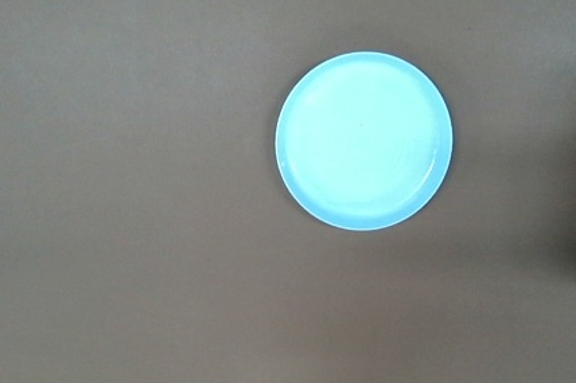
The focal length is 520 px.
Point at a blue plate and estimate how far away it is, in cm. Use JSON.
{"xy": [365, 128], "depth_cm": 55.4}
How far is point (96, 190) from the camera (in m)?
0.59
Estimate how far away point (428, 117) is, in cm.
54.5
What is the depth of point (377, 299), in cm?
61.2
